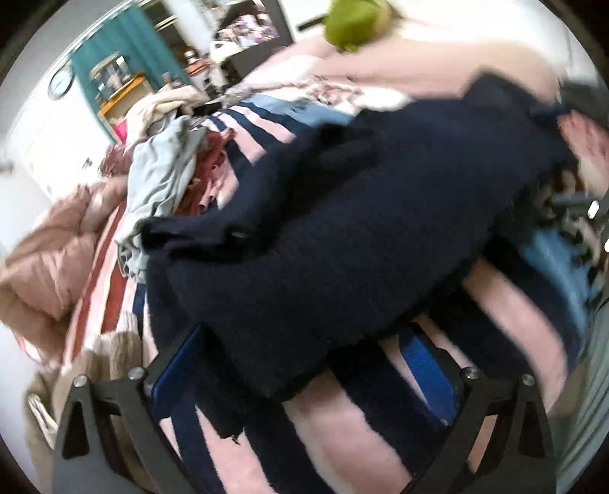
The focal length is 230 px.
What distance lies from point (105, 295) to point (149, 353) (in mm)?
244

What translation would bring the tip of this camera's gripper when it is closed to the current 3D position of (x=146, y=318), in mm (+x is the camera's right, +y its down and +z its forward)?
(-186, 39, 97)

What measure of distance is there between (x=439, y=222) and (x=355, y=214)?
36 mm

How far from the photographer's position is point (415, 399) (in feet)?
0.323

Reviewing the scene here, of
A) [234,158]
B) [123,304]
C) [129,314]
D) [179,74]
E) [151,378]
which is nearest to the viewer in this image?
[151,378]

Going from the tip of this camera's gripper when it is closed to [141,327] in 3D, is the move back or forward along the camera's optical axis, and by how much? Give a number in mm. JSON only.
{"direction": "forward", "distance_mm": 91}

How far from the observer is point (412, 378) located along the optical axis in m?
0.106

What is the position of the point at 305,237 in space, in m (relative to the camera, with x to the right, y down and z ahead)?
(0.001, -0.008, 0.097)

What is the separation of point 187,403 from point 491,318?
22.6 centimetres

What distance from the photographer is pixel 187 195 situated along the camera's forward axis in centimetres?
31.2

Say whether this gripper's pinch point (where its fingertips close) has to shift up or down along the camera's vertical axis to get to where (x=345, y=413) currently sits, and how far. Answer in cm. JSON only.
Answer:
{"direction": "down", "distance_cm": 5.4}

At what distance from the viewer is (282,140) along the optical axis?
14.88 inches

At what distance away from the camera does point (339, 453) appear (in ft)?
0.312

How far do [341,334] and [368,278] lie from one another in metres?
0.026

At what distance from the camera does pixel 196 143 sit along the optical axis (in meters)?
0.341

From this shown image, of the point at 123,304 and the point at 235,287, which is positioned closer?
the point at 235,287

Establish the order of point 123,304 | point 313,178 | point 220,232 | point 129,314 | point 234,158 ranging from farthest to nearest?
point 234,158
point 123,304
point 129,314
point 313,178
point 220,232

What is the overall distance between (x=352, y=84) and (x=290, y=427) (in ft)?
2.139

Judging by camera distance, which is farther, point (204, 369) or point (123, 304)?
point (123, 304)

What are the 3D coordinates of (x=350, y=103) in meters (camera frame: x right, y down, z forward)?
(0.094, -0.302, 0.381)

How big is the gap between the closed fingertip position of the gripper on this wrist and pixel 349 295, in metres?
0.050

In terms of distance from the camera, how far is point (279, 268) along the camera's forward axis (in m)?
0.096

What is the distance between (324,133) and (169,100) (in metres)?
1.807

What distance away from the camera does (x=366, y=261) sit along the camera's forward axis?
8.9 centimetres

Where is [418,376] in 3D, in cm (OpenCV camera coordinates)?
(5.1, 5.2, 8.4)

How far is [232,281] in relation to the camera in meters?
0.100

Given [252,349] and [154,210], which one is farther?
[154,210]
